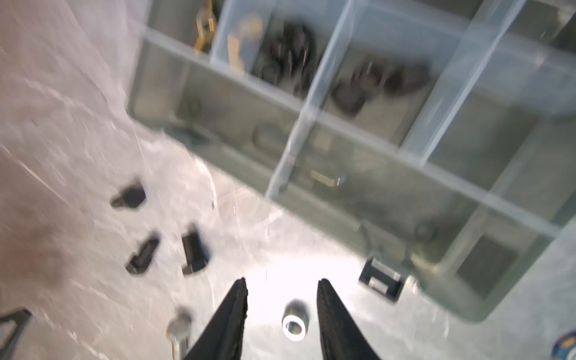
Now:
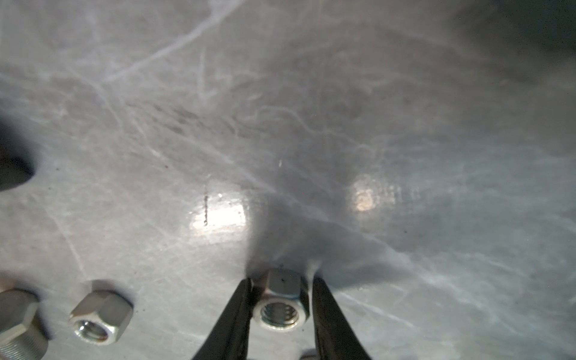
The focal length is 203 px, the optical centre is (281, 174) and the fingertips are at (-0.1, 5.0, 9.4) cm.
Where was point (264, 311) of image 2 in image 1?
[288, 326]
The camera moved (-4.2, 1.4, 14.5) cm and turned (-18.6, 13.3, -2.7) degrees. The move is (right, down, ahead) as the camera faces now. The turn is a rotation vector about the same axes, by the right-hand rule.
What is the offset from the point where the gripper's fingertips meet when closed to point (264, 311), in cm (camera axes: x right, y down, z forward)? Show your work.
In image 1: (288, 326)
Lens distortion: small, but non-square pixels can throw off triangulation
Depth by eye: about 9.0 cm
Right of the camera: about -0.8 cm
Down from the camera: about 5.7 cm
Offset = (right, down, depth) - fingertips = (-0.8, 5.7, 9.0) - (-0.1, 5.0, 9.4) = (-0.7, 0.7, -0.4) cm
Between the fingers? yes
